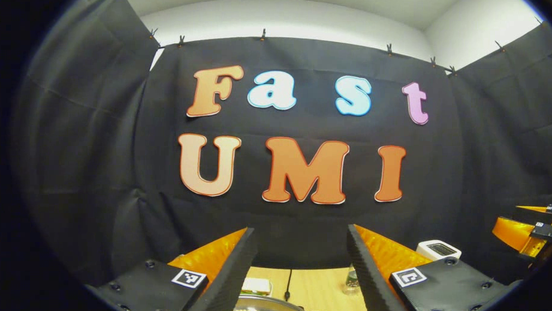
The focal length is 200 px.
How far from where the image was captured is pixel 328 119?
2.702 ft

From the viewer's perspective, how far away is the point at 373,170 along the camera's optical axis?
0.746 metres

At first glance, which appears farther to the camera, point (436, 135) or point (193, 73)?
point (193, 73)

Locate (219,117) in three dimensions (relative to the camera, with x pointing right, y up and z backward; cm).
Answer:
(-27.5, 20.1, -87.2)

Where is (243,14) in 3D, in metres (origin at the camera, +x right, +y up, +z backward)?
(-0.331, 1.336, -1.195)

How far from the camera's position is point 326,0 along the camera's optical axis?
1.322m

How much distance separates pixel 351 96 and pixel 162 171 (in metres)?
1.034

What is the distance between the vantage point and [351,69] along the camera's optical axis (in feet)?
2.835

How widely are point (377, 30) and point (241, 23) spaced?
1236 mm

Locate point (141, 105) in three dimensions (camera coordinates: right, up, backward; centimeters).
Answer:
(-72.1, 27.4, -80.0)

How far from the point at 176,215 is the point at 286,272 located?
60.5 centimetres

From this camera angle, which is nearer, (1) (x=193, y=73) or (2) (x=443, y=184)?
(2) (x=443, y=184)

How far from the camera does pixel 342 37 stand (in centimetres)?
123.5

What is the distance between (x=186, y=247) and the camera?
841 mm

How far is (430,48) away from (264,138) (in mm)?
2028

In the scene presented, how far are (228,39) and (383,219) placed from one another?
1364 millimetres

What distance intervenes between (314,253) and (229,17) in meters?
1.944

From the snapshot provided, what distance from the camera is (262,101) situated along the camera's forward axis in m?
0.870

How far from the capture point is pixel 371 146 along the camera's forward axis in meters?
0.768

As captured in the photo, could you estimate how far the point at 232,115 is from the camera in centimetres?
87.1
